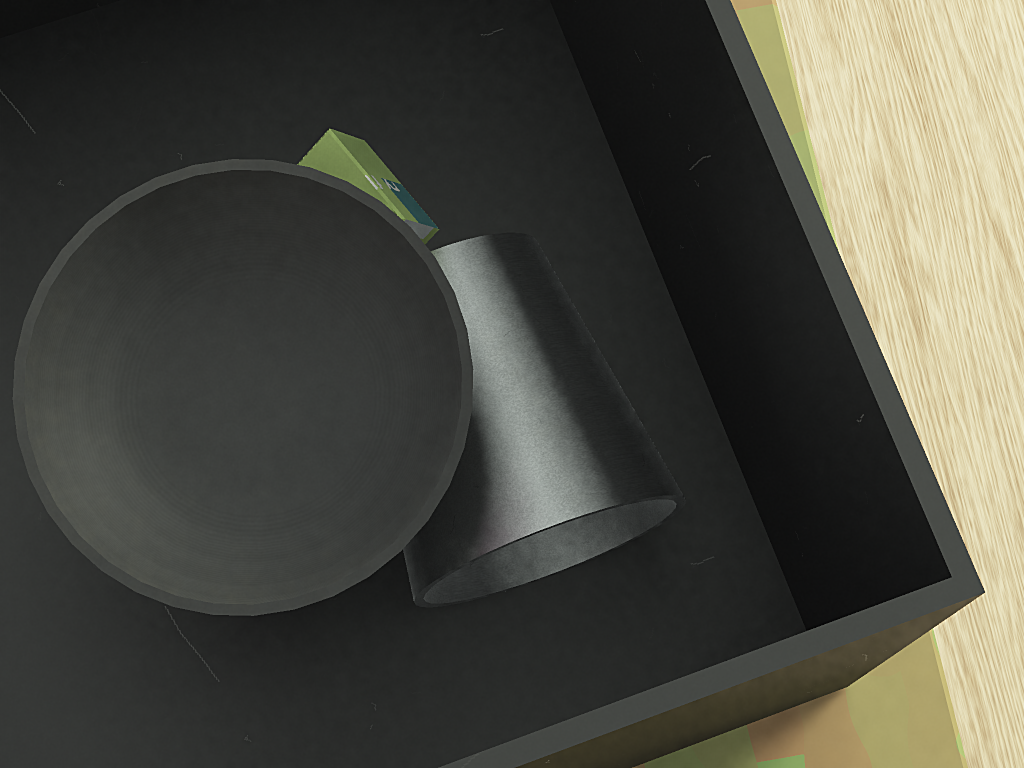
Query: At what distance from the camera does the bowl located at <243, 387> appear?
a) 13.1 inches
b) 7.3 inches
c) 23.5 inches
Result: c
Query: camera to the cup located at <533, 438> distance pls
a) 11.1 inches
b) 23.3 inches
c) 16.1 inches
Result: b
Query: The surface at <298, 709> or the surface at <934, 268>, which one's closer?
a) the surface at <934, 268>
b) the surface at <298, 709>
Result: b
Query: Check whether the distance from the camera to the surface at <142, 724> exceeds 11 inches.
a) No
b) Yes
Result: b
